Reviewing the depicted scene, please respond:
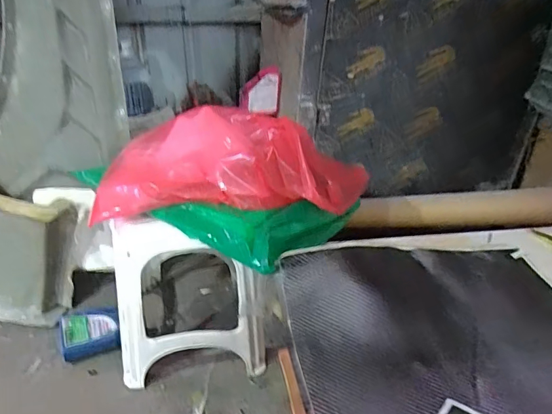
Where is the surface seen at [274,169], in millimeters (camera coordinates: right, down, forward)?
(-5, -67, 795)

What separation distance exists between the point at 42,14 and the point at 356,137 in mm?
905

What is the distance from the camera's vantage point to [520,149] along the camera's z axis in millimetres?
1380

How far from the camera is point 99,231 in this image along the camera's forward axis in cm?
119.1

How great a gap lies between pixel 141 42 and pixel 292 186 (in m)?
1.225

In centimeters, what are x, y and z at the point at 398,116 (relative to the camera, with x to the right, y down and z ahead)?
(34.6, -25.9, 131.1)

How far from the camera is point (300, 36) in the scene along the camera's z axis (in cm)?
117.5

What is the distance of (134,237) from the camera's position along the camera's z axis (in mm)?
857

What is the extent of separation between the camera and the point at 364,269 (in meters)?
0.781

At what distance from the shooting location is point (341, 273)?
0.773 metres

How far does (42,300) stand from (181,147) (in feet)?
2.130

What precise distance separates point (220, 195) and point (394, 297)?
36.2 centimetres

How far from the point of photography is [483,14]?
119.2 cm

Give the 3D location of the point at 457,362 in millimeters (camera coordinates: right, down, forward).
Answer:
(261, 225, 660)

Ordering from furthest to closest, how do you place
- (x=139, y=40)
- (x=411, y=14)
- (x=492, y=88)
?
(x=139, y=40), (x=492, y=88), (x=411, y=14)

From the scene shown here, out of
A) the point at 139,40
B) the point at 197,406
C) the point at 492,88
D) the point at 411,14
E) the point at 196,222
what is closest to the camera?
the point at 196,222

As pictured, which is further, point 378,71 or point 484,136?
point 484,136

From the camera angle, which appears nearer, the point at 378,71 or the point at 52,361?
the point at 52,361

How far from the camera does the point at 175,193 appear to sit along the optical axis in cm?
85.0

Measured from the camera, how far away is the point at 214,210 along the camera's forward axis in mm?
849

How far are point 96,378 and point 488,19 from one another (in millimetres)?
1340

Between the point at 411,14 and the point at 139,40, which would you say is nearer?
the point at 411,14

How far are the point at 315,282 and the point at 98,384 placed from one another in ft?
2.091
